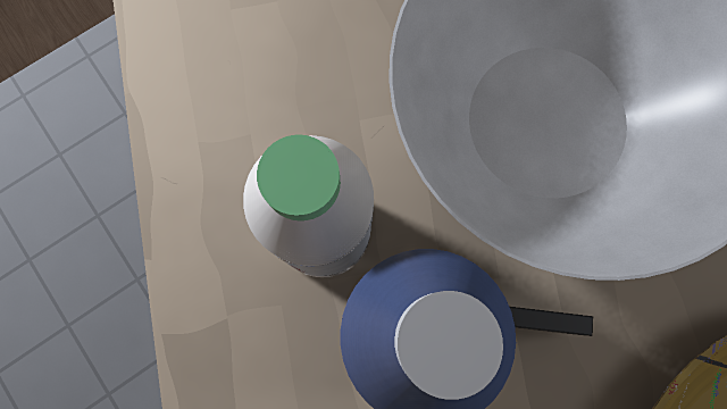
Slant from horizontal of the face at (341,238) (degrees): 61
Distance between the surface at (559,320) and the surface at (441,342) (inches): 6.3
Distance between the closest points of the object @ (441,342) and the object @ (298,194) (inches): 0.5
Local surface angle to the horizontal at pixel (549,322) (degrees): 0
